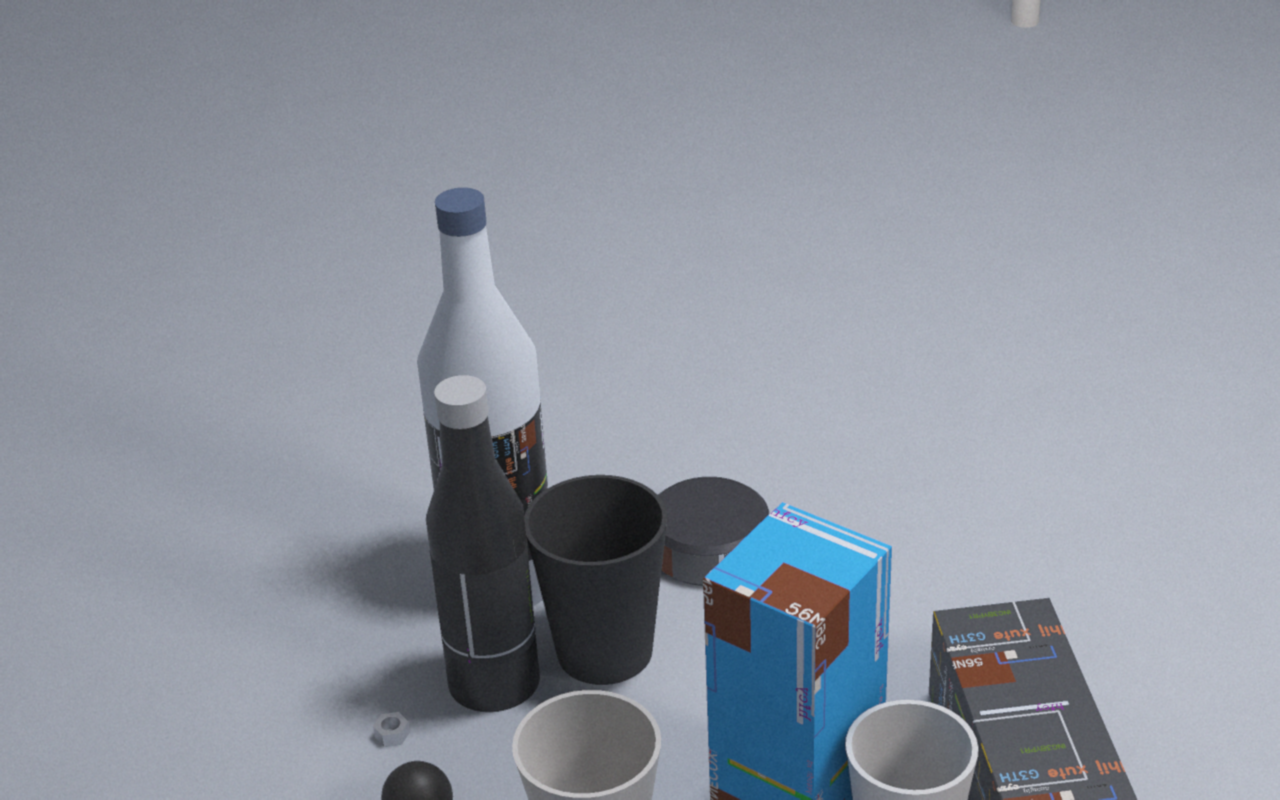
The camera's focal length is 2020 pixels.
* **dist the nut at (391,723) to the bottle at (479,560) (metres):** 0.14
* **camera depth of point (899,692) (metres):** 1.28
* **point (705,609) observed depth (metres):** 1.09
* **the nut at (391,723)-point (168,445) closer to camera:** nut at (391,723)
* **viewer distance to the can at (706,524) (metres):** 1.38
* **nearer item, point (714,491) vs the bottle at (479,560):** bottle at (479,560)
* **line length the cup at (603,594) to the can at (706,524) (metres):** 0.15
